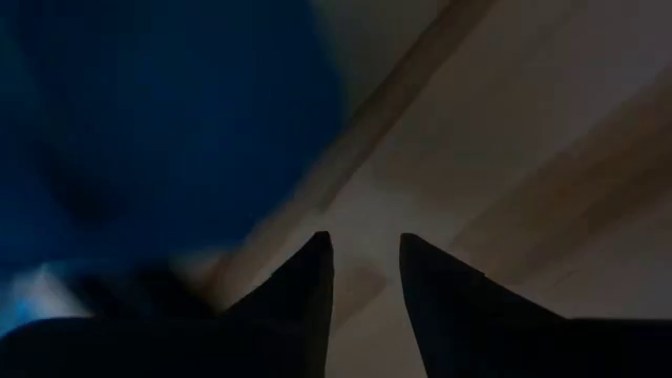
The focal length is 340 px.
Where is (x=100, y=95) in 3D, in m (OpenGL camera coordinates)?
(-0.114, 0.046, -0.161)

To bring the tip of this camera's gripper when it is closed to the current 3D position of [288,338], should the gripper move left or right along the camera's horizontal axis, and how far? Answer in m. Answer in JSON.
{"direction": "left", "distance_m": 0.017}

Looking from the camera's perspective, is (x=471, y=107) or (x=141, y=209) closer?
(x=471, y=107)

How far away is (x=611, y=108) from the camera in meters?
0.092

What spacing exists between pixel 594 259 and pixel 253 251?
0.455ft

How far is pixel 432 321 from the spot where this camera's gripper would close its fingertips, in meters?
0.034

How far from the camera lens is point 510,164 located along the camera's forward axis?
10.7cm

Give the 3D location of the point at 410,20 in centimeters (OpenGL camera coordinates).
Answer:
(2.2, 5.2, -10.3)

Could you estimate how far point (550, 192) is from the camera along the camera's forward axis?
0.106m

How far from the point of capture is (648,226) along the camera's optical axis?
9.9 centimetres

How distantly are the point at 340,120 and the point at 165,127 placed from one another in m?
0.087

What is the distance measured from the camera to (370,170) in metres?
0.127

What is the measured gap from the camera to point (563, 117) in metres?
0.097

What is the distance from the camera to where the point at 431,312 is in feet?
0.262

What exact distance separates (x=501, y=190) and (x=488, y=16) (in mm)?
53

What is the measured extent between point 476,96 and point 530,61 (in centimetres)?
1.7

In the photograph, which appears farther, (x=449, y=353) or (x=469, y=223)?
(x=469, y=223)

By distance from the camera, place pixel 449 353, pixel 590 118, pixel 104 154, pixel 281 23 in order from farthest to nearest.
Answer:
pixel 104 154, pixel 281 23, pixel 590 118, pixel 449 353

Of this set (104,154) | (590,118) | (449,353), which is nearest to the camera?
(449,353)

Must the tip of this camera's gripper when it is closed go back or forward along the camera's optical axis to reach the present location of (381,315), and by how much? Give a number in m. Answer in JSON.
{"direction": "forward", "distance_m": 0.042}

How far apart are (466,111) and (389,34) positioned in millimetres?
35

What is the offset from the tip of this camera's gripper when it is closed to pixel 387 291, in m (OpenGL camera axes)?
(0.011, -0.023, -0.035)

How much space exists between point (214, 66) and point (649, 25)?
13.7 centimetres

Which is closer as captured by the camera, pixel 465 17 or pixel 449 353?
pixel 449 353

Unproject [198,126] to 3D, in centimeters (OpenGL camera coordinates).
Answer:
(-6.2, 2.9, -15.0)

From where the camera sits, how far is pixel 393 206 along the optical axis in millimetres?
129

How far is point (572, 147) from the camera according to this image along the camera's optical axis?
9.9 centimetres
